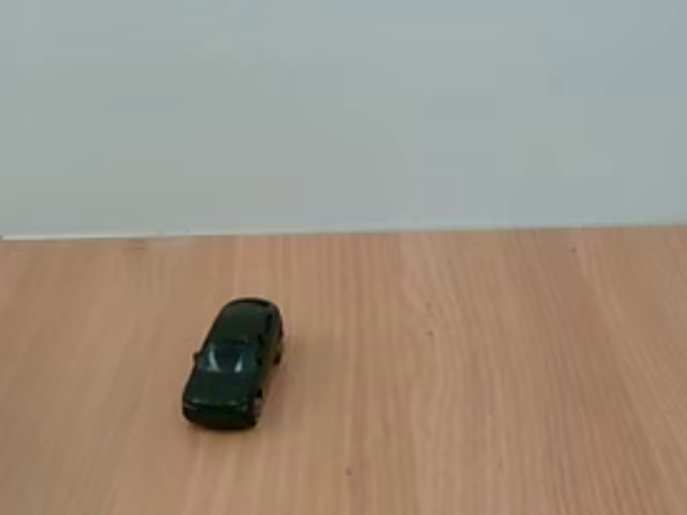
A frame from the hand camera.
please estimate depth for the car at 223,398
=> 0.351 m.
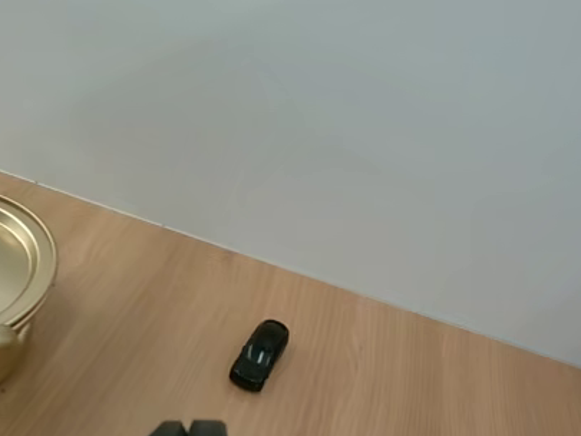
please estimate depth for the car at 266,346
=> 0.427 m.
